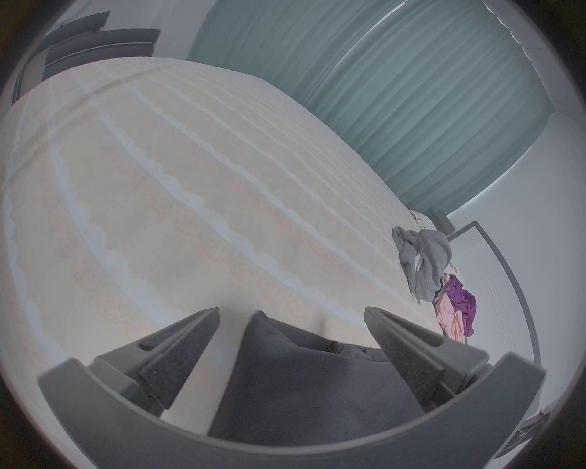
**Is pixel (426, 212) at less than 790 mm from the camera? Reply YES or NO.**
NO

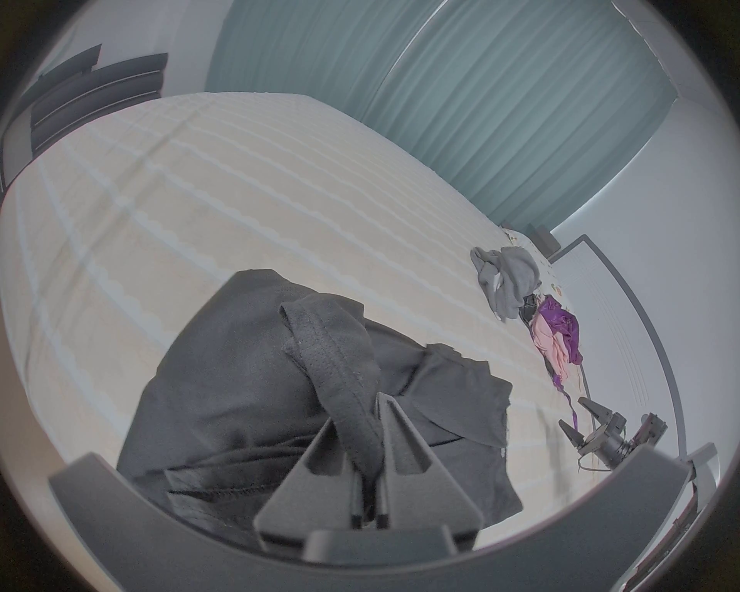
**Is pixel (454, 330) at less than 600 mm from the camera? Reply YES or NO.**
YES

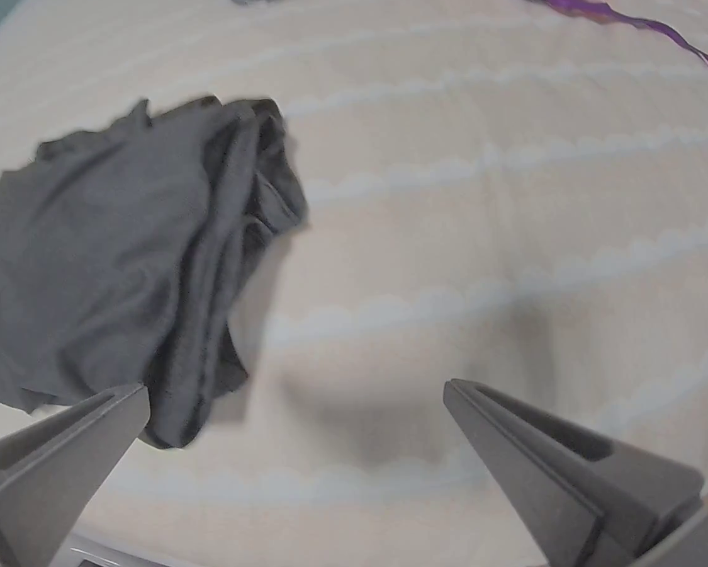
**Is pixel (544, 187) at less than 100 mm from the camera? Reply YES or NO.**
NO

